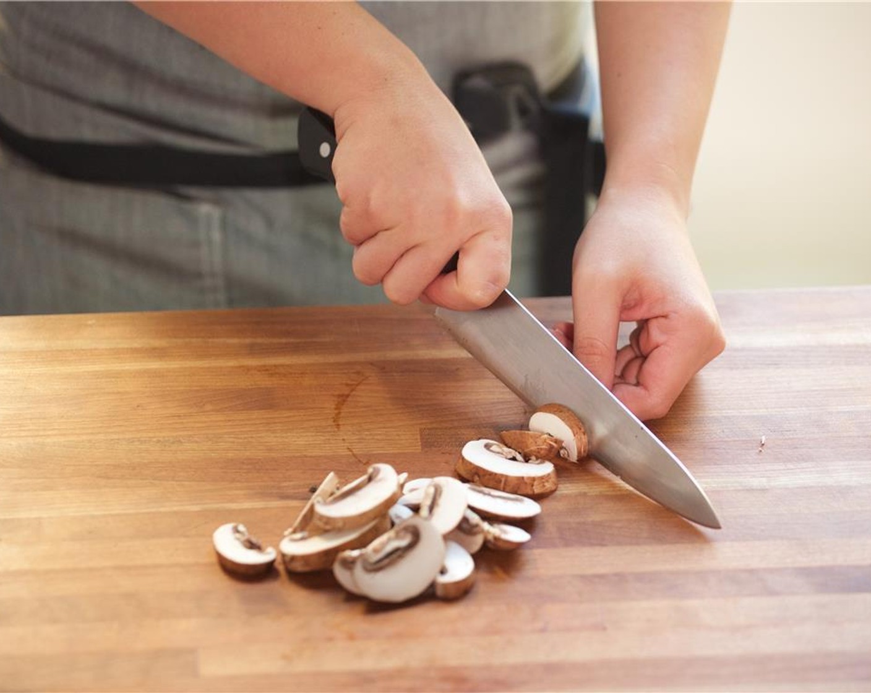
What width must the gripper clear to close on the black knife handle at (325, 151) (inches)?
0.9
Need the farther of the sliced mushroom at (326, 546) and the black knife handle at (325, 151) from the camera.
black knife handle
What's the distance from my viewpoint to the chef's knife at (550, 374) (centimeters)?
85.9
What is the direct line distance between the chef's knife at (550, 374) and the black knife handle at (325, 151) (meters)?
0.186
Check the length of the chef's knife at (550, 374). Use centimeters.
30.6
